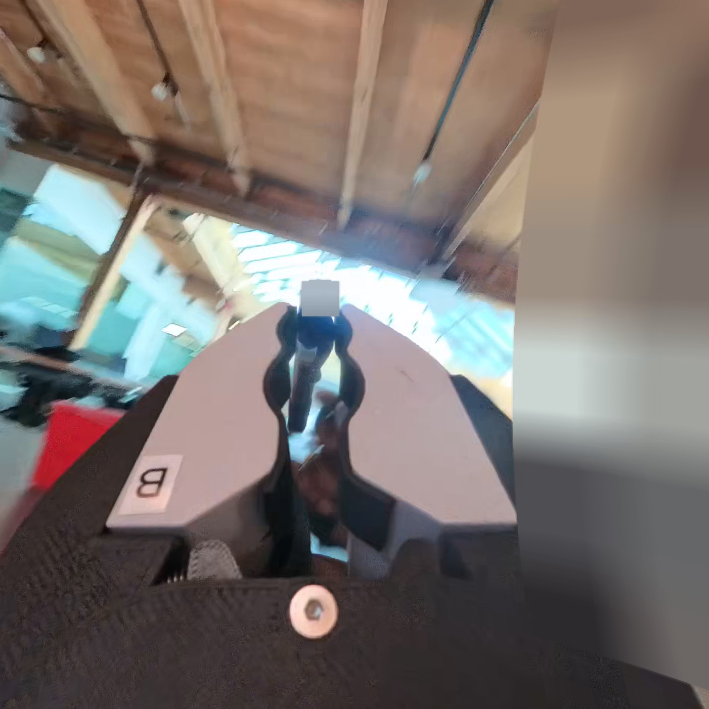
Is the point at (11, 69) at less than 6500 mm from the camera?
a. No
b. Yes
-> b.
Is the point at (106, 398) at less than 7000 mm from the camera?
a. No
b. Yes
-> b.
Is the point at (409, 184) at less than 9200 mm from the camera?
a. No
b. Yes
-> b.
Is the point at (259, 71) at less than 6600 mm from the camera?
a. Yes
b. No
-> a.
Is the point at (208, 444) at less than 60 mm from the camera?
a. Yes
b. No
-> b.
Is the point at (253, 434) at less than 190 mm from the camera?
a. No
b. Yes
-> b.
